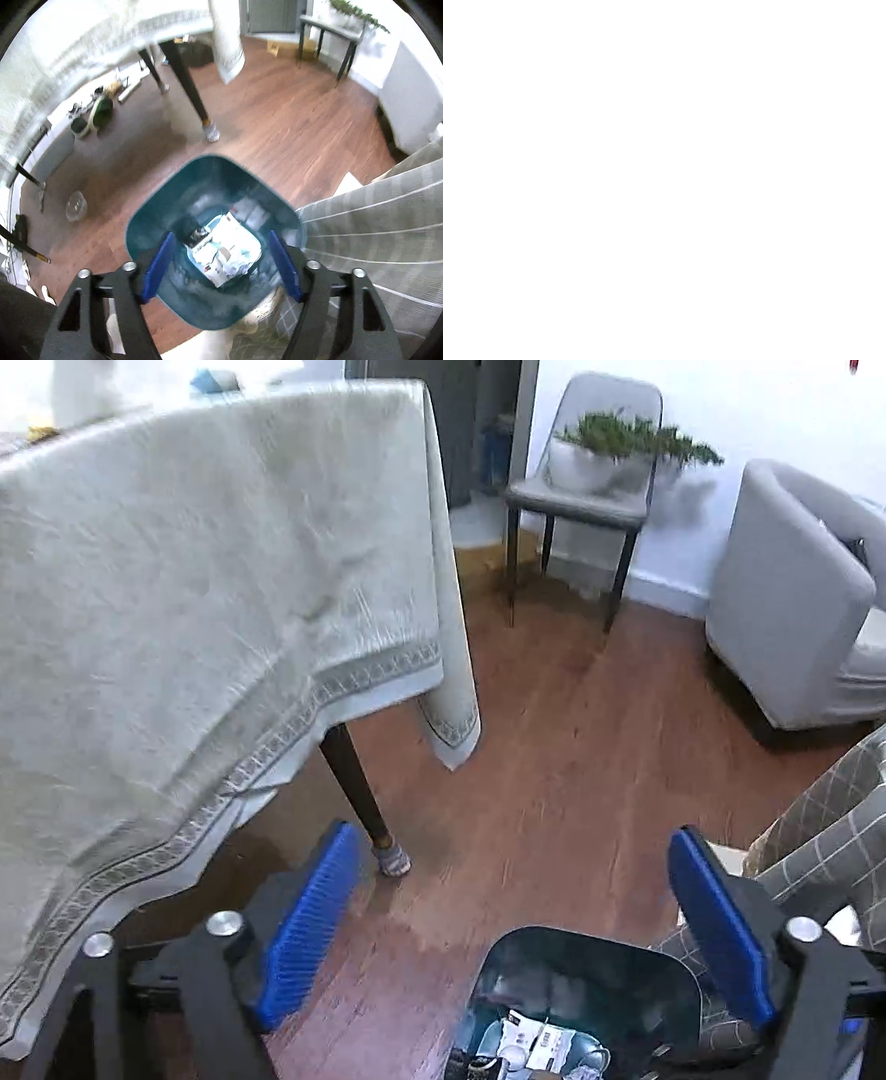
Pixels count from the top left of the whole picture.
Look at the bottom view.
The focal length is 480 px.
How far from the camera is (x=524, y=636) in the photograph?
1.448 meters

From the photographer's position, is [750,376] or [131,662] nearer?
[131,662]

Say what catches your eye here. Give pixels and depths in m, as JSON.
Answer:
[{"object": "pale patterned tablecloth", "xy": [148, 620], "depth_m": 0.222}, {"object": "grey chair", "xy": [583, 505], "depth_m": 1.182}, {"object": "potted plant", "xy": [632, 438], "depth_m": 1.078}, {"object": "grey armchair", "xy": [817, 605], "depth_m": 0.785}, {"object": "white wall", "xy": [734, 379], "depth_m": 1.060}, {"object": "wood-plank floor", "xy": [560, 747], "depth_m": 1.065}]

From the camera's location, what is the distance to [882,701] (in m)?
0.895

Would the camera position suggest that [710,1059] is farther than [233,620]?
No

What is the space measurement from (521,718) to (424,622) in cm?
74.2

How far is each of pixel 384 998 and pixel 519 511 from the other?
126.2 cm

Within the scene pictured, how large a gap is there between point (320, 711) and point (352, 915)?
0.471m

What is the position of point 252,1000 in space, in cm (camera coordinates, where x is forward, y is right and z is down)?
(6.9, -3.5, 4.9)

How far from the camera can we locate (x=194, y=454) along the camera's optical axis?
206 millimetres

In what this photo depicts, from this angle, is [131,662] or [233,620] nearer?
[131,662]

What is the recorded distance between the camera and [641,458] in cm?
128.0

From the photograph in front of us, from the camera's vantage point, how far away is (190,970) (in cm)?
7.1

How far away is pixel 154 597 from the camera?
221mm

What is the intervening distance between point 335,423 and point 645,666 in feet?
4.127

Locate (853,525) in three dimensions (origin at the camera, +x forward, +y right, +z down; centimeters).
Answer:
(101.0, 128.5, -62.0)

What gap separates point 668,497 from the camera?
1.434 metres

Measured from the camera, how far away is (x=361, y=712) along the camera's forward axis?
0.439 meters
